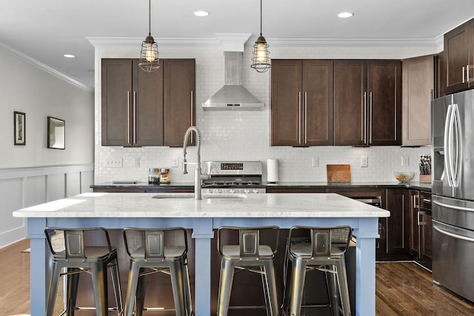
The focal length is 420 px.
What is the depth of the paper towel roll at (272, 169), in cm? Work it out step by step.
Endpoints: (272, 158), (272, 183)
Actual size: about 31.7 cm
Apparent size = 183 - 158 = 25 px
Depth = focal length * actual size / apparent size = 420 * 31.7 / 25 = 532.6 cm
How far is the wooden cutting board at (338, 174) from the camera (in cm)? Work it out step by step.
Endpoints: (326, 173), (351, 173)
Actual size: about 32.4 cm
Apparent size = 351 - 326 = 25 px
Depth = focal length * actual size / apparent size = 420 * 32.4 / 25 = 544.3 cm
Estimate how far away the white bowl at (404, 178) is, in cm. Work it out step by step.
Endpoints: (395, 176), (414, 176)
Actual size: about 24.7 cm
Apparent size = 414 - 395 = 19 px
Depth = focal length * actual size / apparent size = 420 * 24.7 / 19 = 546.0 cm
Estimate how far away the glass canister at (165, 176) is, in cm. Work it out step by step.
Endpoints: (165, 168), (165, 184)
Actual size: about 20.4 cm
Apparent size = 184 - 168 = 16 px
Depth = focal length * actual size / apparent size = 420 * 20.4 / 16 = 535.5 cm
